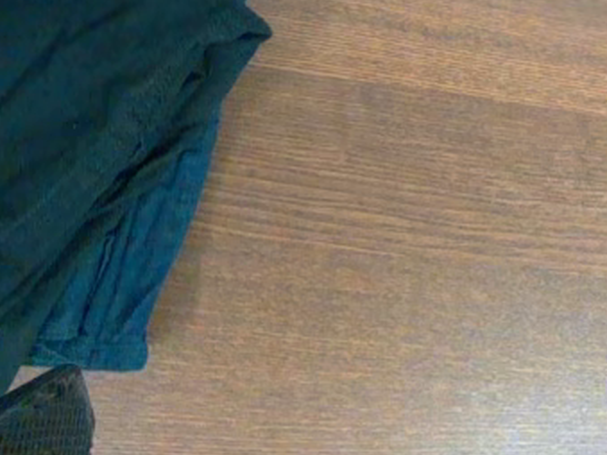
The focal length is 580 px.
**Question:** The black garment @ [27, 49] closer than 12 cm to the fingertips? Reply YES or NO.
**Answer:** NO

